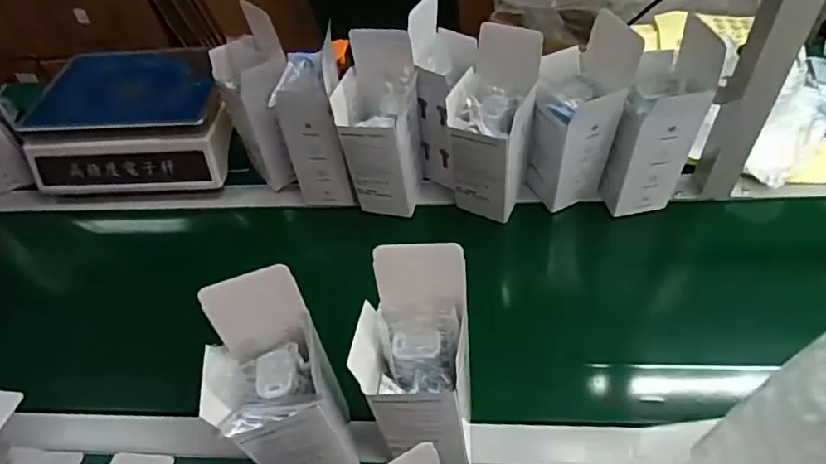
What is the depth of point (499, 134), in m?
0.634
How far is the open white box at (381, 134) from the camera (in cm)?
69.7
